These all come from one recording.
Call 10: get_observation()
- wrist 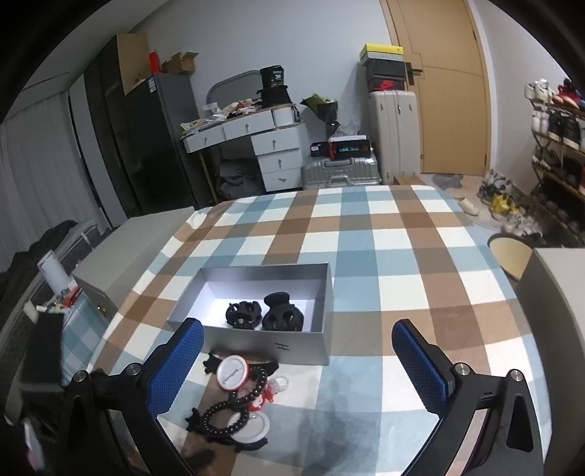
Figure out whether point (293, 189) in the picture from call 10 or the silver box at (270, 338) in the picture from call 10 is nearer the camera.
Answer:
The silver box at (270, 338) in the picture from call 10 is nearer.
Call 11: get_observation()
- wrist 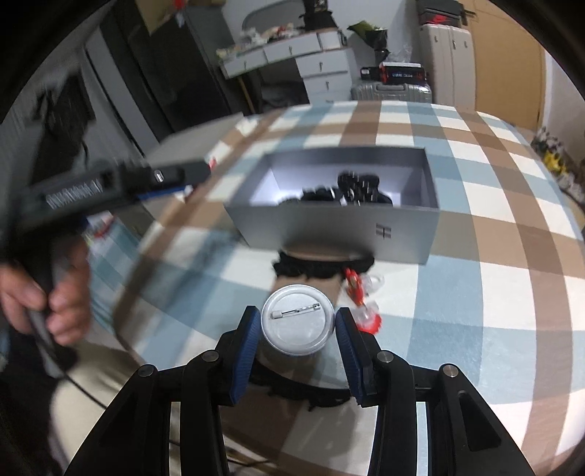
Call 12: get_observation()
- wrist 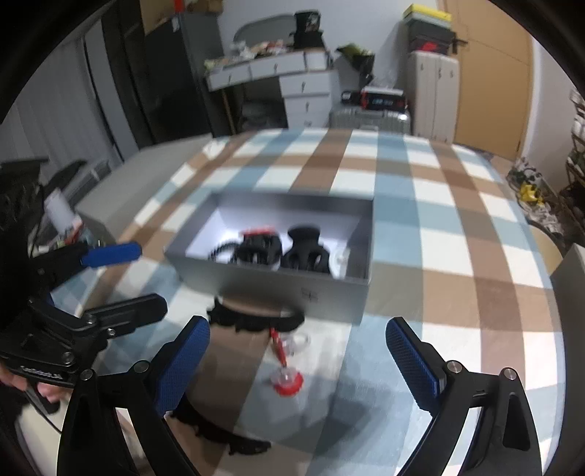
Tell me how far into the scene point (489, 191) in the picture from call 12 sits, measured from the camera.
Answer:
About 0.28 metres from the camera.
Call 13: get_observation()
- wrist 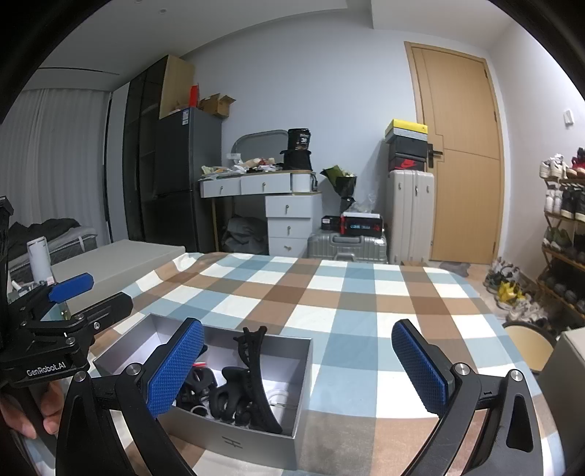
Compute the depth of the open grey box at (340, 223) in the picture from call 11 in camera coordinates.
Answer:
The camera is 0.17 metres from the open grey box at (340, 223) in the picture from call 11.
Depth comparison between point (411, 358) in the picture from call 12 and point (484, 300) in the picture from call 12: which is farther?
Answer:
Point (484, 300) in the picture from call 12 is deeper.
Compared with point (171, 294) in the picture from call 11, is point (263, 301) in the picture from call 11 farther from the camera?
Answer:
No.
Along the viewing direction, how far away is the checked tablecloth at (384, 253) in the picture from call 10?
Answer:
Depth: 0.35 metres.
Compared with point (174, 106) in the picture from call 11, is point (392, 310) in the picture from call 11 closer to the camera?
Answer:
Yes.
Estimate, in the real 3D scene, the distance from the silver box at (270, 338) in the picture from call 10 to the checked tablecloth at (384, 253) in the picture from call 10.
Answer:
My estimate is 0.23 metres.
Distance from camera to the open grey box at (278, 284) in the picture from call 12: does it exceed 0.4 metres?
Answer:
No.
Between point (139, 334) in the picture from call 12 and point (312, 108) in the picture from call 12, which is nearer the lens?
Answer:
That would be point (139, 334) in the picture from call 12.
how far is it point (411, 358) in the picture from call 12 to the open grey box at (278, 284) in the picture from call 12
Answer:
~0.11 metres
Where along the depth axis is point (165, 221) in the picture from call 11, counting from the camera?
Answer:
Estimated at 0.35 metres.
